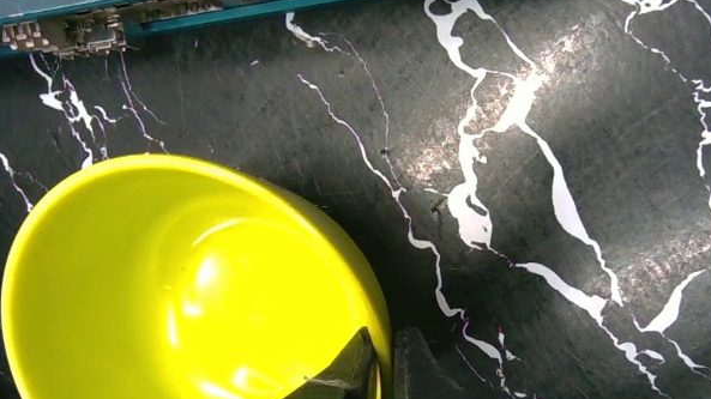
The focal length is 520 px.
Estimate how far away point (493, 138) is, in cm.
15.3
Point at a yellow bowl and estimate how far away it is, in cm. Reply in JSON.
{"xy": [190, 286], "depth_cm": 17.6}
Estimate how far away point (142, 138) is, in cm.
18.3
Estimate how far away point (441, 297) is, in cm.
16.9
